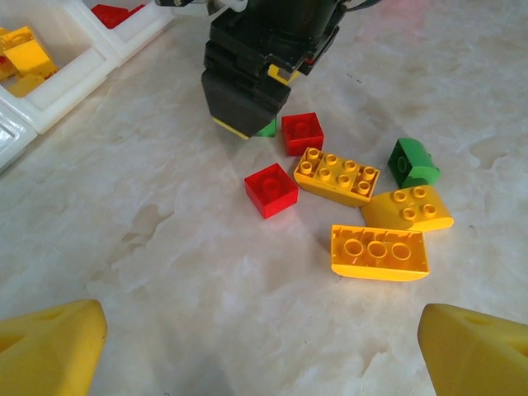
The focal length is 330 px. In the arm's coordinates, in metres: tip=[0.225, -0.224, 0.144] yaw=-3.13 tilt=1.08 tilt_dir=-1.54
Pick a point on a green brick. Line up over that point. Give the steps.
Green brick: at (411, 165)
Going straight down, the gripper lands at: (265, 380)
Offset right in the picture ≈ 0.114 m
Offset up in the picture ≈ 0.143 m
Picture right, in the arm's axes = (cos(yaw), sin(yaw)) = (cos(-3.13), sin(-3.13)) = (-1.000, -0.012)
Picture up, in the arm's axes = (-sin(yaw), cos(yaw)) = (0.012, -1.000)
Move = offset right * picture right + offset up * picture up = 0.114 * (-1.000, -0.012) + 0.143 * (0.012, -1.000) = (-0.112, -0.144) m
New position = tip + move = (0.225, -0.224) + (-0.112, -0.144) = (0.113, -0.368) m
Distance to move = sqrt((-0.112)^2 + (-0.144)^2) = 0.182 m
Lined up before moving (within 0.02 m)? 0.182 >= 0.02, so no
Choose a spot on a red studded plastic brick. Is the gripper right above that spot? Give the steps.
Red studded plastic brick: at (272, 191)
Going straight down, the gripper lands at: (265, 380)
Offset right in the picture ≈ 0.006 m
Offset up in the picture ≈ 0.127 m
Picture right, in the arm's axes = (cos(yaw), sin(yaw)) = (cos(-3.13), sin(-3.13)) = (-1.000, -0.012)
Picture up, in the arm's axes = (-sin(yaw), cos(yaw)) = (0.012, -1.000)
Move = offset right * picture right + offset up * picture up = 0.006 * (-1.000, -0.012) + 0.127 * (0.012, -1.000) = (-0.004, -0.127) m
New position = tip + move = (0.225, -0.224) + (-0.004, -0.127) = (0.221, -0.351) m
Distance to move = sqrt((-0.004)^2 + (-0.127)^2) = 0.127 m
Lined up (within 0.02 m)? 0.127 >= 0.02, so no
